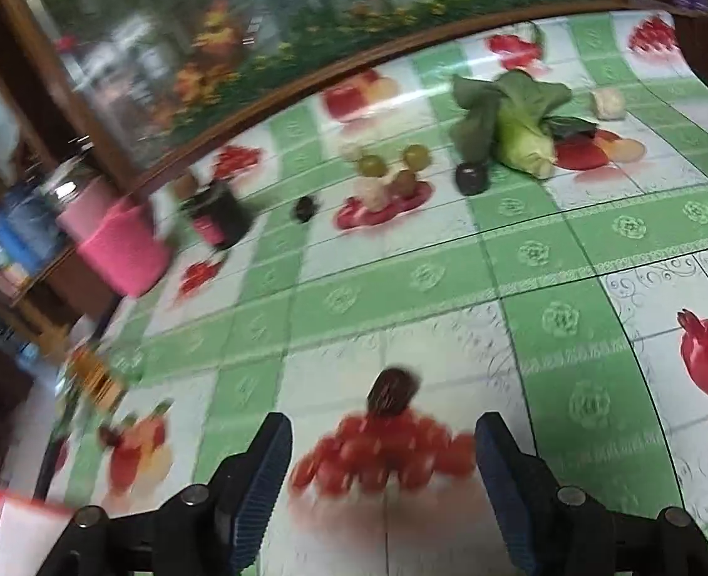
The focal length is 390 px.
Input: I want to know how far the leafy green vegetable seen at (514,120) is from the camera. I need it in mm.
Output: Somewhere near 251 mm.
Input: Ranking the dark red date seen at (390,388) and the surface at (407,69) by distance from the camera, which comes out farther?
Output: It's the surface at (407,69).
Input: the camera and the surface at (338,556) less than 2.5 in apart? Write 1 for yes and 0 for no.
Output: 0
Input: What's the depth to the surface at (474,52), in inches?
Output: Close to 14 in.
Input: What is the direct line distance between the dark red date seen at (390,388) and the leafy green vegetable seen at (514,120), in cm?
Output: Estimated: 22 cm.
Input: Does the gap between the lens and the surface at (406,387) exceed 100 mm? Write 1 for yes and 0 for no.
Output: 1
